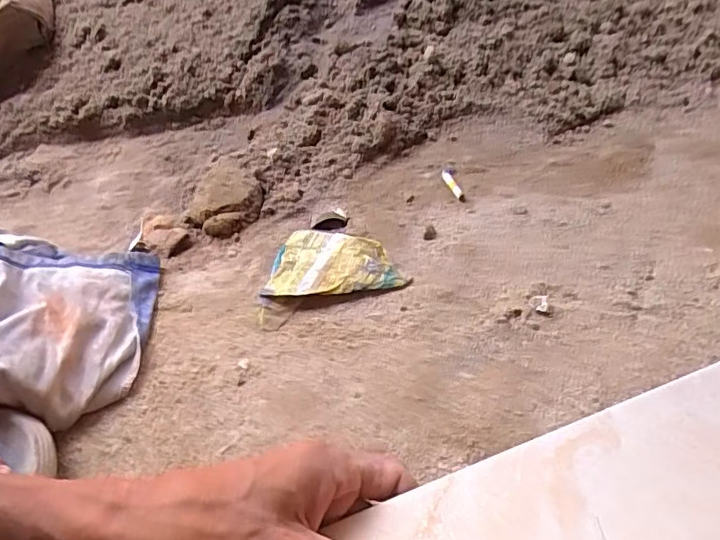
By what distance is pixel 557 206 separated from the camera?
1.947 feet

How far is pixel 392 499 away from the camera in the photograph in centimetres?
29.1

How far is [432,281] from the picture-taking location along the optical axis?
0.524 m

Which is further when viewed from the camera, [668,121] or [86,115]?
[86,115]

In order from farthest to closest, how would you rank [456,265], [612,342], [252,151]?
[252,151]
[456,265]
[612,342]

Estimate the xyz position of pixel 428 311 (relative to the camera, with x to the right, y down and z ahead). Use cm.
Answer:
(6.0, 3.7, 49.7)

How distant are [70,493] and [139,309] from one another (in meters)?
0.287

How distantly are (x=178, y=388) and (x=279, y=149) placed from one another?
31.6 cm

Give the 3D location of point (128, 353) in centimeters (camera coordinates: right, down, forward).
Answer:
(-19.5, 7.0, 46.3)

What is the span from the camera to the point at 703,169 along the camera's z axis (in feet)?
2.079

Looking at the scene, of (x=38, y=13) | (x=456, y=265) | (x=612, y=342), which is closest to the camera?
(x=612, y=342)

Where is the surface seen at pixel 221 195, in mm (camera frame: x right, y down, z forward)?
(-153, -82, 615)

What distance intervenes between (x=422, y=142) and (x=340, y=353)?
30.7 cm

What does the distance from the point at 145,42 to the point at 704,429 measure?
826mm

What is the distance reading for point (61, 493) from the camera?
0.789 ft

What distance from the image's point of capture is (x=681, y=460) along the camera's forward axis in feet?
0.976

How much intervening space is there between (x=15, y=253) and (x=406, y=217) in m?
0.381

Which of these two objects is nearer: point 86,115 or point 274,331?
point 274,331

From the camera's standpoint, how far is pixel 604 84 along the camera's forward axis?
2.381 feet

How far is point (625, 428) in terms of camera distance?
30.9 centimetres

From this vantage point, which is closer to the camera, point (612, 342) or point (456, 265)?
point (612, 342)

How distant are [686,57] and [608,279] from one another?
432 millimetres

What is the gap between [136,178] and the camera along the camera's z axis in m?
0.699
